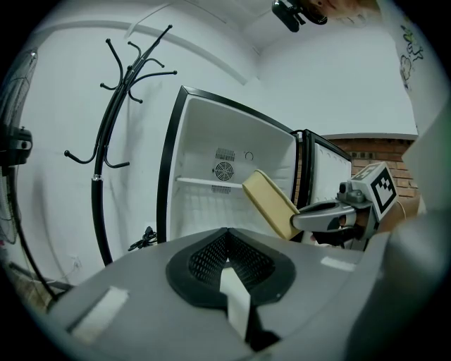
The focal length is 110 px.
The width of the container at (271, 205) is 5.4 cm.
Relative to the camera, the container at (271, 205) sits at a depth of 18.0 cm.
